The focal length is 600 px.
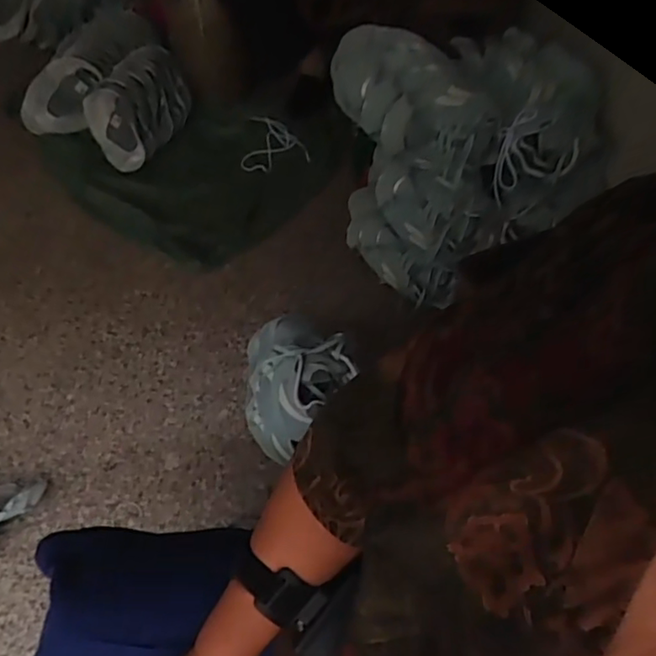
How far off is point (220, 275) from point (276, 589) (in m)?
0.938

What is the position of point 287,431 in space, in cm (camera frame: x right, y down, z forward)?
(-6.1, 15.6, 90.4)

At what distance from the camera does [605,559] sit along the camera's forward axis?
0.744ft

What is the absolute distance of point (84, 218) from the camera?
135.4 cm

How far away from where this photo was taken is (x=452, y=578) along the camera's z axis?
293 millimetres

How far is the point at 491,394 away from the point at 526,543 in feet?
0.218

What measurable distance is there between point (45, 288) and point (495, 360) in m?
1.218

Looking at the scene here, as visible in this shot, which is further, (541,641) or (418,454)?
(418,454)

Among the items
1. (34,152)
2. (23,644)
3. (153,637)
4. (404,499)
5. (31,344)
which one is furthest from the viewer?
(34,152)

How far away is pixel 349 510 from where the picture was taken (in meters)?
0.422

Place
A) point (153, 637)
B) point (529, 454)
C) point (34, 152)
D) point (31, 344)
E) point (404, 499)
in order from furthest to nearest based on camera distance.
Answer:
1. point (34, 152)
2. point (31, 344)
3. point (153, 637)
4. point (404, 499)
5. point (529, 454)

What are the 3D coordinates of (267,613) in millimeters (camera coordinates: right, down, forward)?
(-42, 200, 422)

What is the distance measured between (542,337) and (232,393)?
914 millimetres

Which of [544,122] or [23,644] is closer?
[23,644]

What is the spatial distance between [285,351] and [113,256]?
2.030 ft

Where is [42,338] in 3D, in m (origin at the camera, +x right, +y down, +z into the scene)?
(-0.575, 0.021, 1.210)

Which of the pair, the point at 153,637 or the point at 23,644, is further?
the point at 23,644

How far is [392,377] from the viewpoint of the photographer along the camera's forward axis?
38.3 centimetres

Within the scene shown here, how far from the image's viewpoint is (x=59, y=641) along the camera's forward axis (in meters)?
0.486

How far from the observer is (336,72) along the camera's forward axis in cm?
105.6

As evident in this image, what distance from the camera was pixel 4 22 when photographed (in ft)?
6.138

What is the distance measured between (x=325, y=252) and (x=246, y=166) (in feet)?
1.189

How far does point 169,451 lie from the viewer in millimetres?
1042
